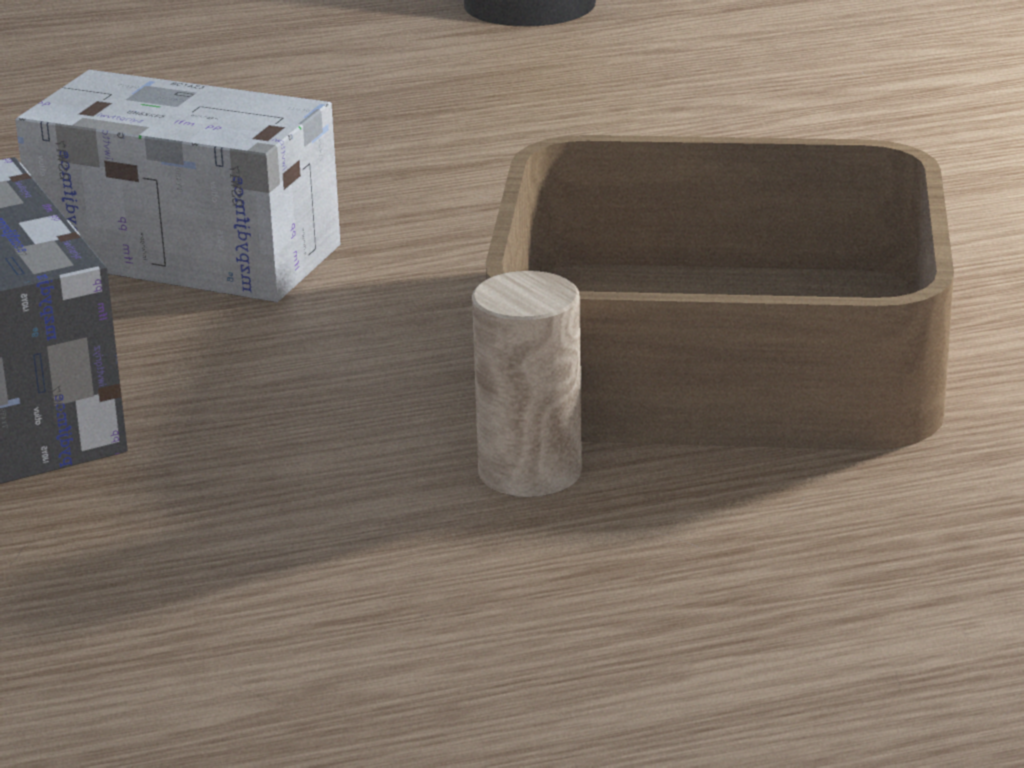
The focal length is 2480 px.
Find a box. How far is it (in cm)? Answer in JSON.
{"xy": [189, 180], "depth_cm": 107.8}
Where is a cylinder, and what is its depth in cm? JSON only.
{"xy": [527, 383], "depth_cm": 91.4}
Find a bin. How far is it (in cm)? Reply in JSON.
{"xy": [743, 246], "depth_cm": 109.8}
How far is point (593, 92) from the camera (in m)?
1.300
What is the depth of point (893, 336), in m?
0.941
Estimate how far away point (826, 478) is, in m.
0.946
